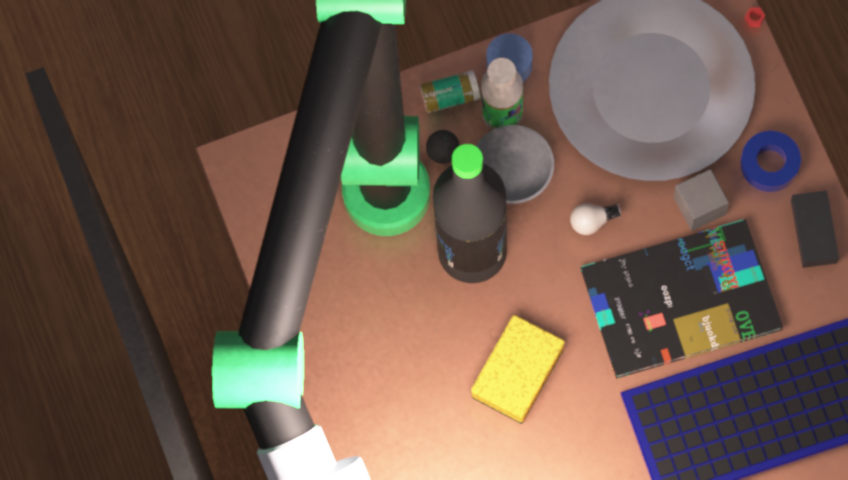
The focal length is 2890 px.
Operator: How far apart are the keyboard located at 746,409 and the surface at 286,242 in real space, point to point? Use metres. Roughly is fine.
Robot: Looks like 0.6 metres.
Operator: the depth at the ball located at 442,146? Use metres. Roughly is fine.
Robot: It's 3.2 metres away.
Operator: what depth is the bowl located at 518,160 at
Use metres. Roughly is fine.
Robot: Looks like 3.2 metres.
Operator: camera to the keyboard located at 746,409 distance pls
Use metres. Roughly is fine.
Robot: 3.1 metres from the camera.
